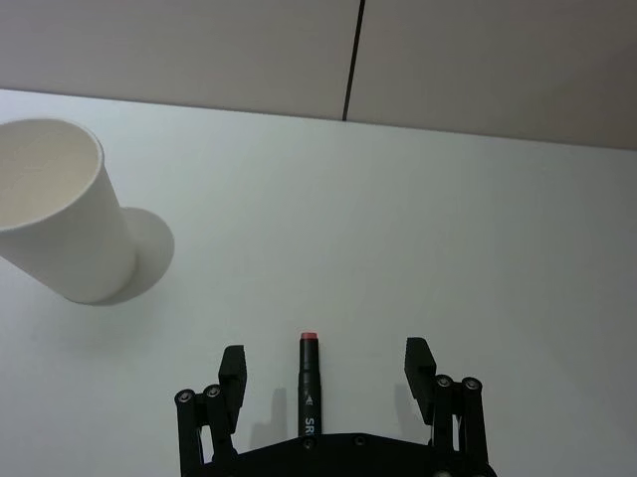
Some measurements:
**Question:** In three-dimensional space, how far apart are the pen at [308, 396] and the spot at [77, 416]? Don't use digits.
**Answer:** Seventeen centimetres.

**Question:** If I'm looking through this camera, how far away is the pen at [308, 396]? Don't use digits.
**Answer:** Twenty-nine centimetres.

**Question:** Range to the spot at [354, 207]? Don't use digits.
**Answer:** Forty-two centimetres.

